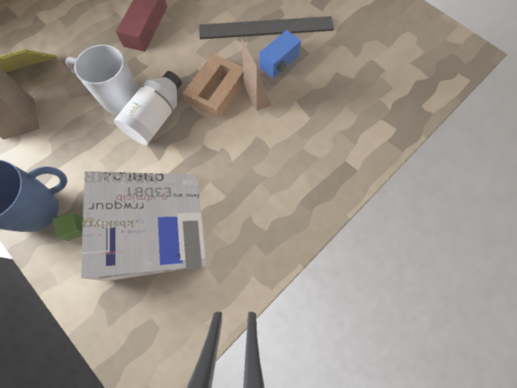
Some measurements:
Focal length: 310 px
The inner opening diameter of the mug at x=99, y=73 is 6.8 cm.
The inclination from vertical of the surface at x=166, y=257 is 66 deg.
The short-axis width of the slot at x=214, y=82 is 2.0 cm.
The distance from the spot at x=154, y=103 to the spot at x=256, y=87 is 15.7 cm.
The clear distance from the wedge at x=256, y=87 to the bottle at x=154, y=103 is 10.3 cm.
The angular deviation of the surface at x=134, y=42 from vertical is 0 deg.
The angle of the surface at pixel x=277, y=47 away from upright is 90 deg.
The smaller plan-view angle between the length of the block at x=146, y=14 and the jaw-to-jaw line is 75 deg.
